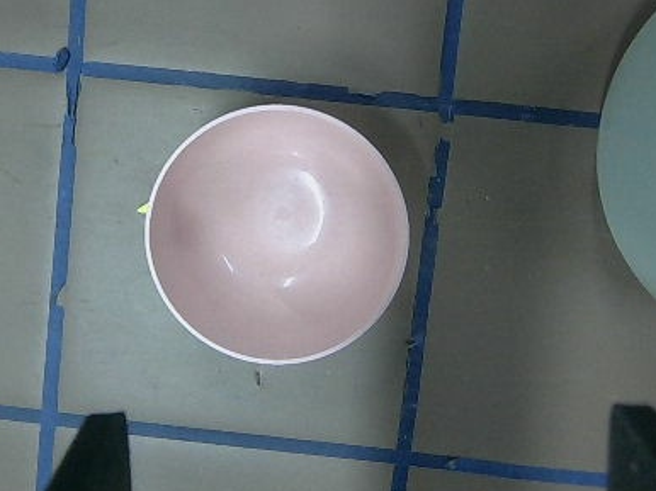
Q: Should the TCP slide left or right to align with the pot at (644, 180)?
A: Right, as far as I can tell.
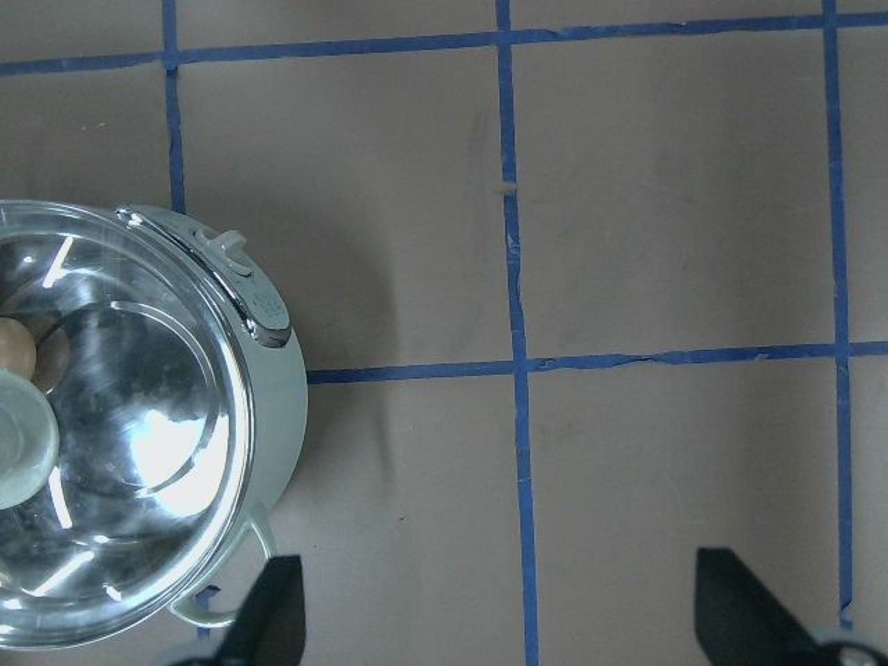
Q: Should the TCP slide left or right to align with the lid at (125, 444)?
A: Left, as far as I can tell.
